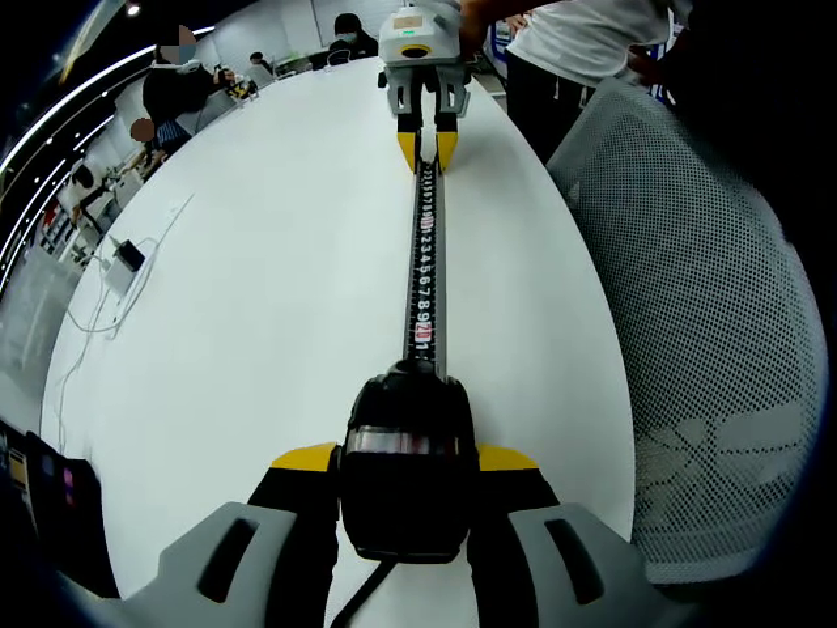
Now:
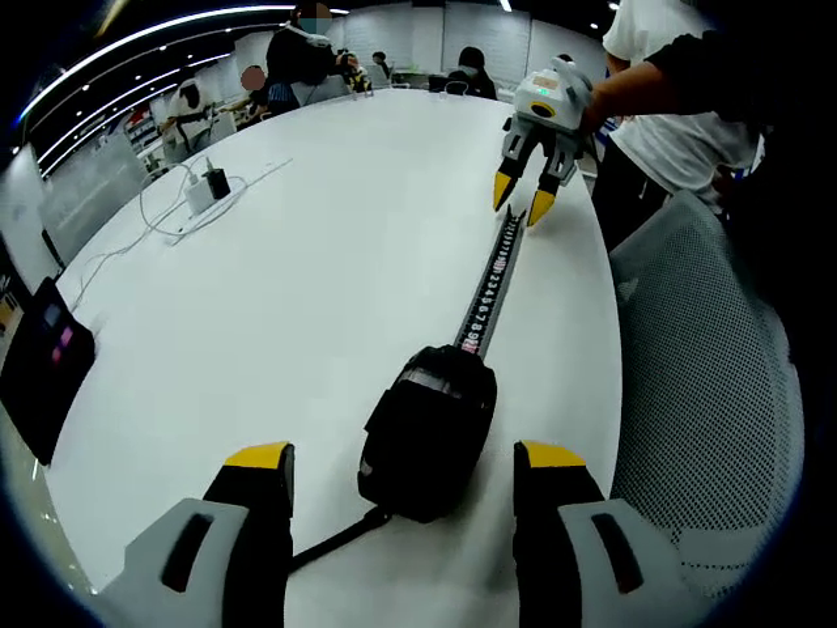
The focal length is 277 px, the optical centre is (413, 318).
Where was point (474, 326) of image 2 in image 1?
[420, 304]
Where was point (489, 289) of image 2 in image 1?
[424, 255]
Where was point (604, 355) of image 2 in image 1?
[576, 280]
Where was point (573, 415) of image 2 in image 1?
[564, 361]
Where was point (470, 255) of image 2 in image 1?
[393, 223]
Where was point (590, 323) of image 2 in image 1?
[549, 250]
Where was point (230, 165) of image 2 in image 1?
[140, 227]
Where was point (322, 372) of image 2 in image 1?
[283, 416]
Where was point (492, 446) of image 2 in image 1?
[486, 431]
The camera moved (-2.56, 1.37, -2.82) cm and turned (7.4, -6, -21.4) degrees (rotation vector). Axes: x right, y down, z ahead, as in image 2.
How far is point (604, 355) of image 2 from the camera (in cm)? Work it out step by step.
In image 1: (576, 280)
Lens distortion: too large to triangulate
Estimated depth: about 21.4 cm
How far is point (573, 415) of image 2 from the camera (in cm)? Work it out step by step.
In image 1: (564, 361)
Lens distortion: too large to triangulate
Estimated depth: about 18.1 cm
